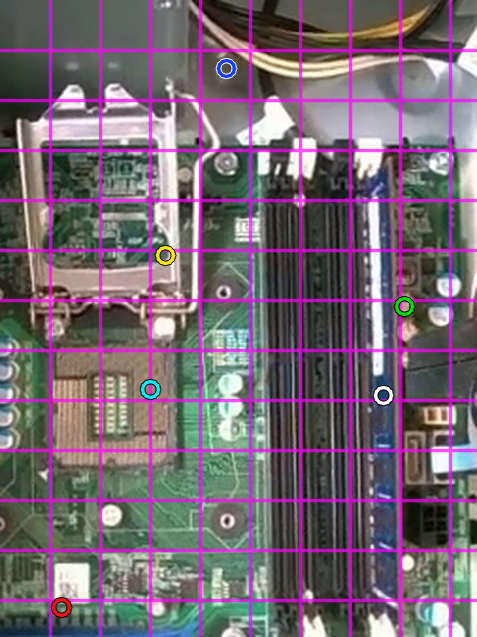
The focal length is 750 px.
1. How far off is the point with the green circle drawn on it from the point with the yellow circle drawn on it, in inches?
3.1 in
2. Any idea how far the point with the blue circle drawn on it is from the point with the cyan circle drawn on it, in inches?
4.5 in
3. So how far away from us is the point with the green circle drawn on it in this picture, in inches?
9.5 in
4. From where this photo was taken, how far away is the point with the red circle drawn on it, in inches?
9.0 in
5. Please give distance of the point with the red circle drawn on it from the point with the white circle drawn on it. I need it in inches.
4.8 in
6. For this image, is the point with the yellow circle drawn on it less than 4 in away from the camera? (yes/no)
no
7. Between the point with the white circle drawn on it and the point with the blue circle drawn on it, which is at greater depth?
the point with the blue circle drawn on it
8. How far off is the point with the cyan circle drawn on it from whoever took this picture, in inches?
9.5 in
